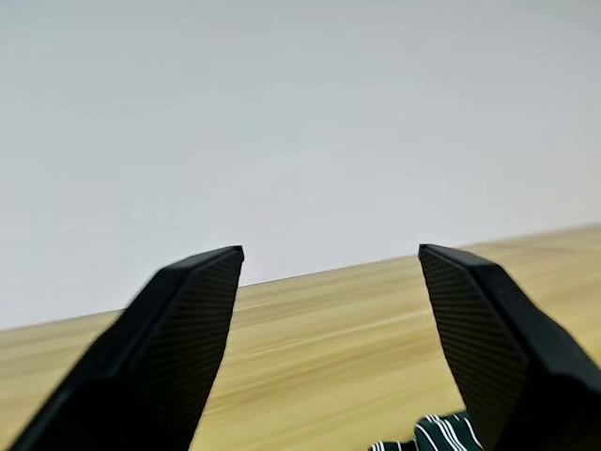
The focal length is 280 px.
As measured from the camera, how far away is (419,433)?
0.24 metres

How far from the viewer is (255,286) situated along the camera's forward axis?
61.0 cm

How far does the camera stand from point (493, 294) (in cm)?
6.0

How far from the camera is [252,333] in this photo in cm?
43.1

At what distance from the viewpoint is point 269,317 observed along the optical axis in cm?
47.7

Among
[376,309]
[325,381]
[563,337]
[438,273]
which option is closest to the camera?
[563,337]

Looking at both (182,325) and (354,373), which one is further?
(354,373)

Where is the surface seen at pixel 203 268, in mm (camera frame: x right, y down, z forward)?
(-26, 7, 71)

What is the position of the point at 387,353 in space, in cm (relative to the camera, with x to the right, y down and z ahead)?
(10.0, 14.1, 35.5)

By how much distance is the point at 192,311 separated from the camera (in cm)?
6.6

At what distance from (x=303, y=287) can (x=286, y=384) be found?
11.09 inches

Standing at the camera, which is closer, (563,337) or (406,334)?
(563,337)

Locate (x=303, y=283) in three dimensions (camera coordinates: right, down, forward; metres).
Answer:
(-0.007, 0.092, 0.614)

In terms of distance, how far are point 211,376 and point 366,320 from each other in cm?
39.2

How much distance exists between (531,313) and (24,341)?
2.255ft

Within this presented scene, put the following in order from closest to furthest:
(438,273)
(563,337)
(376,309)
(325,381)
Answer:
(563,337) → (438,273) → (325,381) → (376,309)

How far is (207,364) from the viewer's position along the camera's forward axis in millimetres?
74

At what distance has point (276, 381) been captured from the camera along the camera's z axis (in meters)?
0.33

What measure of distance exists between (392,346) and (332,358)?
8.1 centimetres

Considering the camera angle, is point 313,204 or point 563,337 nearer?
point 563,337

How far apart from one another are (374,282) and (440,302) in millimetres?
521

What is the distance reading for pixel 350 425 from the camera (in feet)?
0.85

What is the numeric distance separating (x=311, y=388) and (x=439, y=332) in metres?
0.26
